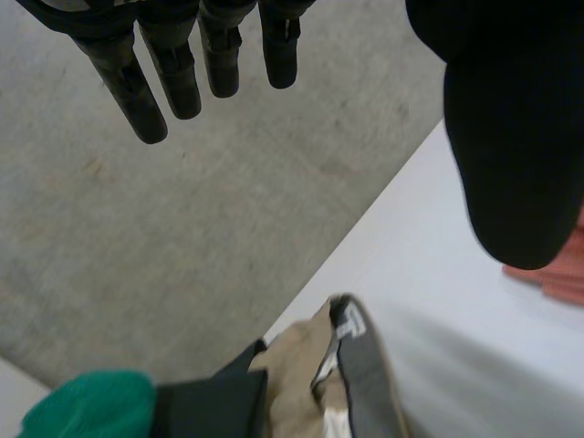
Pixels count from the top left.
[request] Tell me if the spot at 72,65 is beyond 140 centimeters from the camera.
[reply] No.
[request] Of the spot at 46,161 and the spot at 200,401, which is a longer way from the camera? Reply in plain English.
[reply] The spot at 46,161, I'd say.
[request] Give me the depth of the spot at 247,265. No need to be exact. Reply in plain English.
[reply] I'd estimate 65 centimeters.
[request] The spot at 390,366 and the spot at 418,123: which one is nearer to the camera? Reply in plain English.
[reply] The spot at 390,366 sits closer.
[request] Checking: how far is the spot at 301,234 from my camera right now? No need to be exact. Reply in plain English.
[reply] The spot at 301,234 sits about 67 centimeters away.
